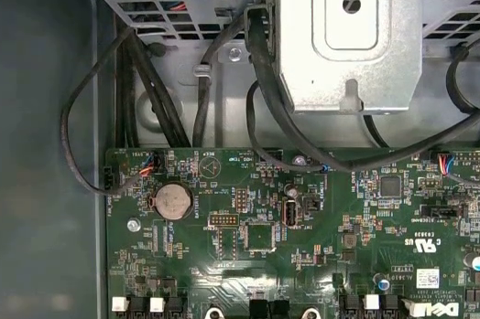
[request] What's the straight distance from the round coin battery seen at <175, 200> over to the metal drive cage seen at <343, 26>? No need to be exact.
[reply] Approximately 125 millimeters.
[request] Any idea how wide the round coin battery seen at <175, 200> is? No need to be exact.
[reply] Approximately 23 millimeters.
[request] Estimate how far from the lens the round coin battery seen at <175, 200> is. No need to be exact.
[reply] Approximately 202 millimeters.
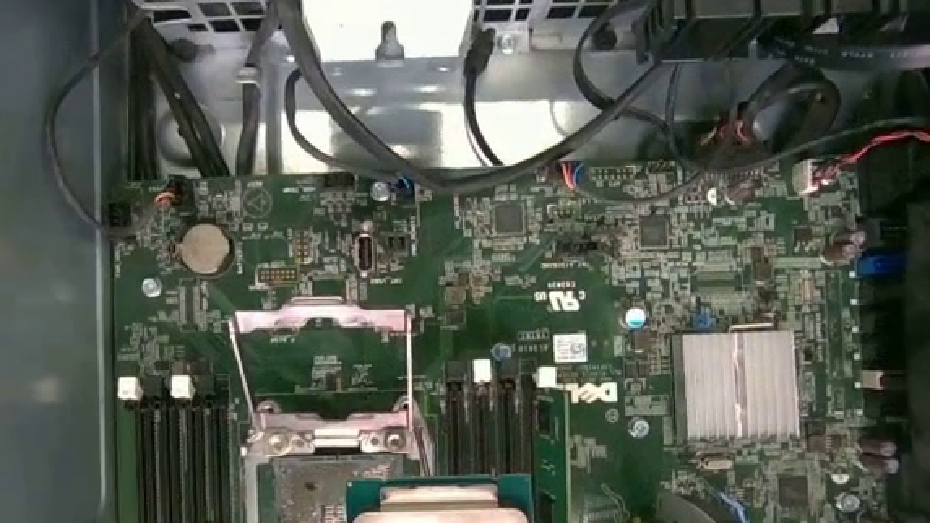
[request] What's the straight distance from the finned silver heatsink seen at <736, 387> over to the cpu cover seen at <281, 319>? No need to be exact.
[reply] Approximately 179 millimeters.
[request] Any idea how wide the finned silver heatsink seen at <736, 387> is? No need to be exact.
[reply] Approximately 46 millimeters.
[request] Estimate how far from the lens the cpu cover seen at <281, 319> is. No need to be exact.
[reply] Approximately 258 millimeters.
